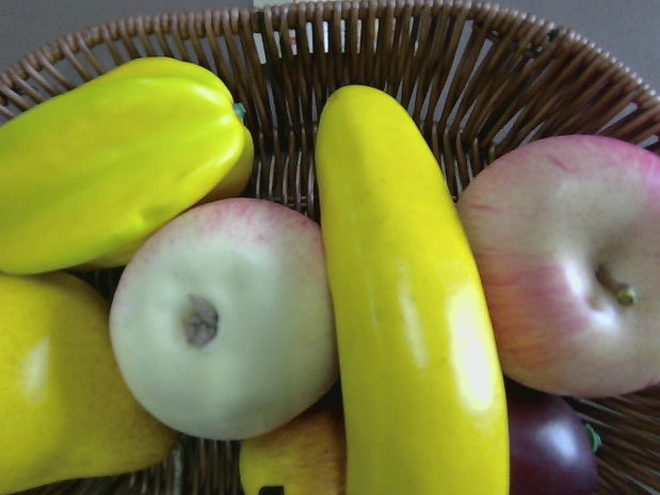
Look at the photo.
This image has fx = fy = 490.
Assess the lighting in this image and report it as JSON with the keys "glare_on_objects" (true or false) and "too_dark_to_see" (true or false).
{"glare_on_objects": true, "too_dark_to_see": false}
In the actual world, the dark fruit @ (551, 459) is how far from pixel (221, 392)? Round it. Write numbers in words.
eleven centimetres
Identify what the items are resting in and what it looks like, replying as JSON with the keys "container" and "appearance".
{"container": "basket", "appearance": "brown, woven wicker"}
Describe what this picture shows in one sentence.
A close view from above of smooth, shiny fruit and vegetable shapes, including yellow ones, two pale apples with pink blush and a dark purple one, sitting together in a brown wicker basket.
